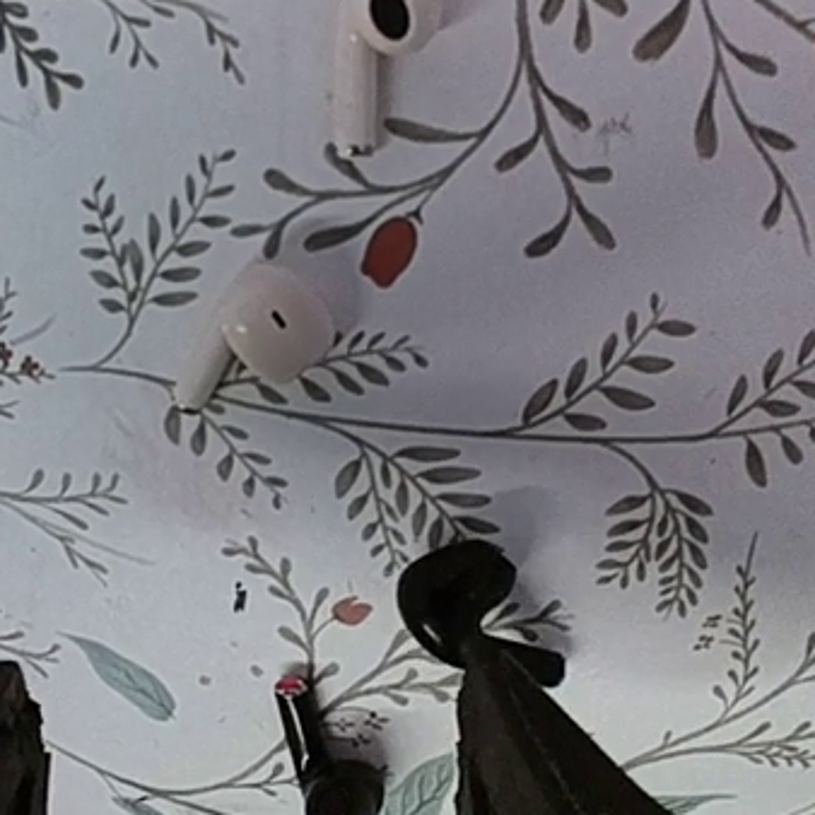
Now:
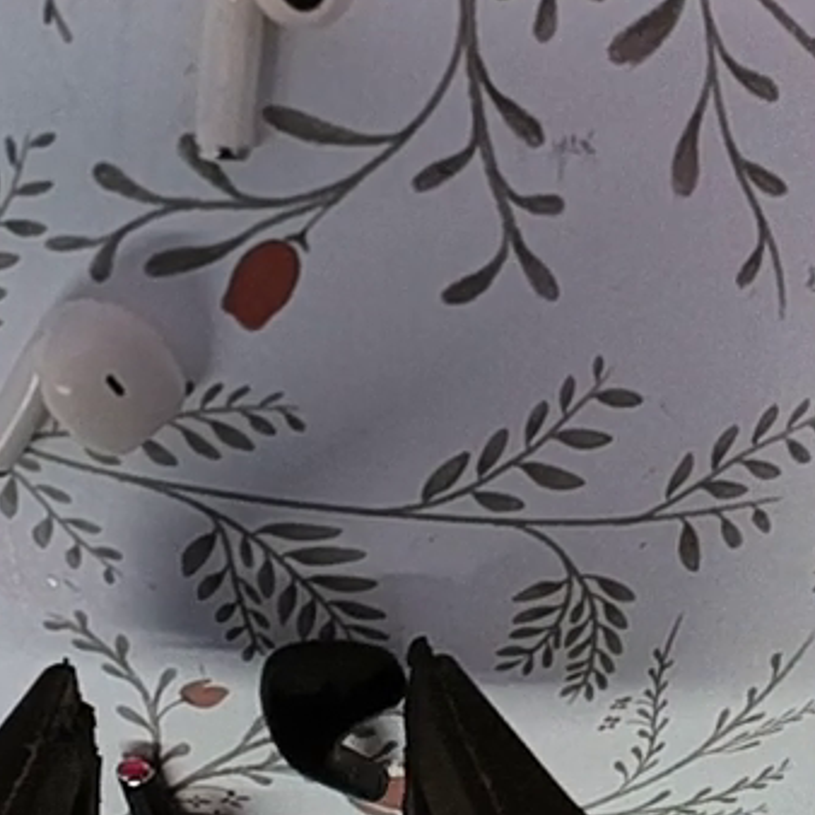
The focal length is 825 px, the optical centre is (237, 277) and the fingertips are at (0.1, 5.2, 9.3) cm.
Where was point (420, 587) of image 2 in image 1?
[527, 501]
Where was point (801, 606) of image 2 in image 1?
out of view
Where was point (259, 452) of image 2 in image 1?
[393, 386]
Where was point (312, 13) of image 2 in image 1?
[401, 41]
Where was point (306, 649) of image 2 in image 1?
[436, 556]
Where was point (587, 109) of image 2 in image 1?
[621, 98]
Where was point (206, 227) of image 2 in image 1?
[347, 211]
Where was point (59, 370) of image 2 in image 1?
[236, 312]
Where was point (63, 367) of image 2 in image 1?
[240, 309]
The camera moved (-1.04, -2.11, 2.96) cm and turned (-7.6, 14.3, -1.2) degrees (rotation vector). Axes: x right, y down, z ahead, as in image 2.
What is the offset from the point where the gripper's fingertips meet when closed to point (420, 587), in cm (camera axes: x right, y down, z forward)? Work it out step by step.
In image 1: (527, 501)
Lens distortion: large, but it mostly cancels out here
Corrected for the turn = (527, 501) rotated by (7.6, -14.3, 1.2) degrees = (302, 382)
Disparity in y = 382 - 587 = -205 px
Pixels from centre = 382 - 277 = 105 px
Depth = (focal length * move down - pixels from centre * move ahead) / disparity = (825 * (-2.11) - 105 * 2.96) / (-205) = (-1740.75 - 310.8) / (-205) = -2051.55 / (-205) = 10.0 cm
Right of the camera: about 2.4 cm
Down from the camera: about 4.0 cm
Offset = (right, down, depth) - fingertips = (2.4, 4.0, 10.0) - (0.1, 5.2, 9.3) = (2.3, -1.2, 0.7) cm
Would the fingertips close on that exact spot? maybe
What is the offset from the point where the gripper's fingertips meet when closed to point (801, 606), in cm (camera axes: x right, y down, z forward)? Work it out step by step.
In image 1: out of view, so can't triangulate
Depth: about 9.0 cm
Right of the camera: about 7.8 cm
Down from the camera: about 4.6 cm
Offset = (right, down, depth) - fingertips = (7.8, 4.6, 9.0) - (0.1, 5.2, 9.3) = (7.7, -0.6, -0.3) cm
Would the fingertips close on that exact spot? no
